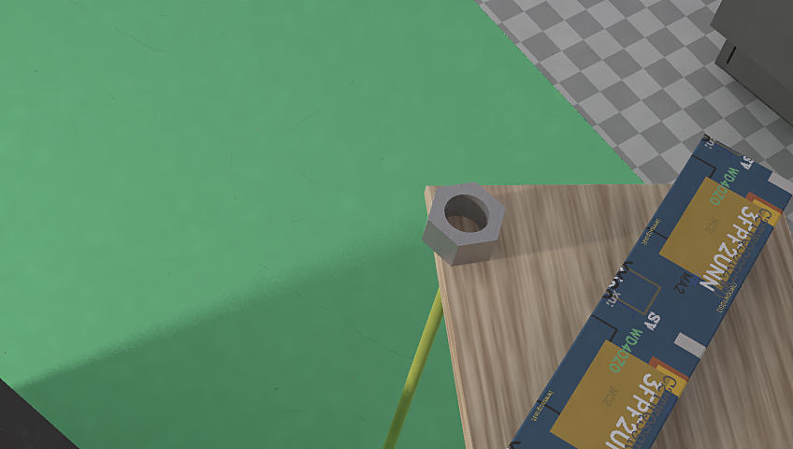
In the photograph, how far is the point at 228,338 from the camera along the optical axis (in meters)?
0.991

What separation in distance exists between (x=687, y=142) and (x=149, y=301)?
1.105m

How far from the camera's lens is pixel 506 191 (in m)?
0.738

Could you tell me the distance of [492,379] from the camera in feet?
2.229

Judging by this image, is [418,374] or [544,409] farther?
[418,374]

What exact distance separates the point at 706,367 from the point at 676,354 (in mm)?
55

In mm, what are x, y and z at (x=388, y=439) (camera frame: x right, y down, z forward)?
(-5, 122, 901)

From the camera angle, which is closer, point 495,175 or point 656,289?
point 656,289

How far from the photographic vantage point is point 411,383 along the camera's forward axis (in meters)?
0.845

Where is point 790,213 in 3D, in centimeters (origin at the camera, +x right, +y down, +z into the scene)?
(47.9, -1.3, 192.5)

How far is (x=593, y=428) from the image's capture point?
626 millimetres

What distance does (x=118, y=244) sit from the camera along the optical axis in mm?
1017

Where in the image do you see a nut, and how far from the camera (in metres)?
(469, 208), 0.719 metres

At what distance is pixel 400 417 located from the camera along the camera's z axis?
87.6 cm

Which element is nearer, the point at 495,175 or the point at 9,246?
the point at 9,246

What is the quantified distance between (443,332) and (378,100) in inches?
7.51

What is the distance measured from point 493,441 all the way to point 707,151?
0.169m

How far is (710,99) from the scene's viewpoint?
2009mm
